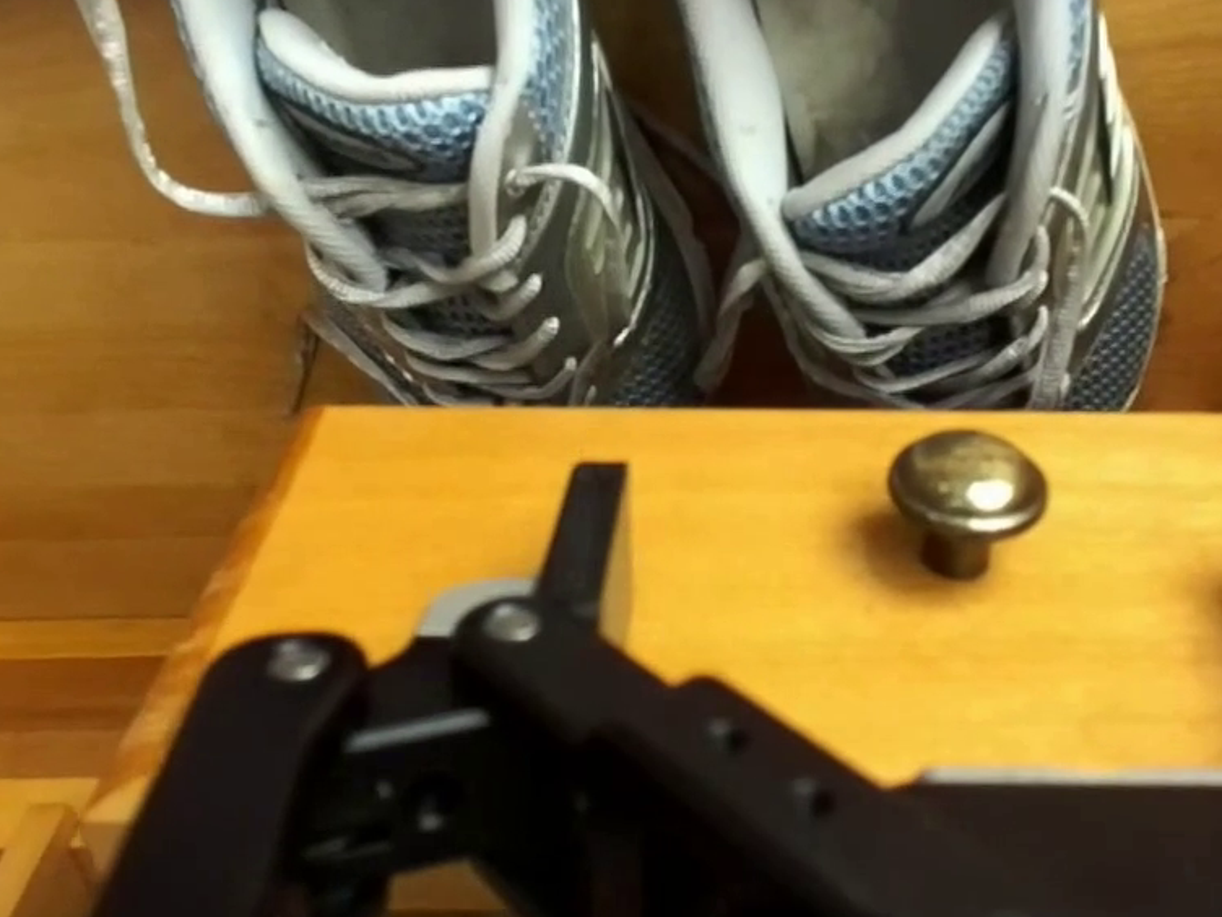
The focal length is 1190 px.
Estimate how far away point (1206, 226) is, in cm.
34.8
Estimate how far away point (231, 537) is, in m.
0.429
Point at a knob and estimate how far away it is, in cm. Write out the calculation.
Location: (969, 486)
Opposite edges: (914, 442), (1005, 540)
Apparent span = sqrt((1005 - 914)**2 + (540 - 442)**2) = 134 px
Real span ~ 1.9 cm
Depth = focal length * real span / apparent span = 1190 * 1.9 / 134 = 16.9 cm
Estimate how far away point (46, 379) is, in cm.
38.8
